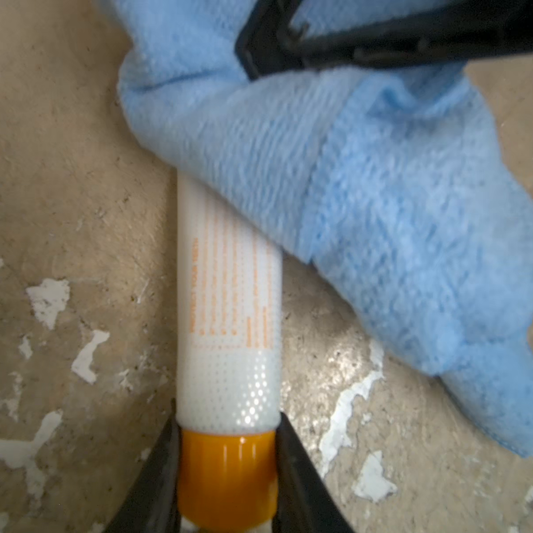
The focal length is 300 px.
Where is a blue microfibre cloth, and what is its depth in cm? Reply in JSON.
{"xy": [353, 158], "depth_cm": 6.9}
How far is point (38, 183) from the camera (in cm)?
10.9
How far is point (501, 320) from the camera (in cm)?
7.6
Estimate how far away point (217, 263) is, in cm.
8.3
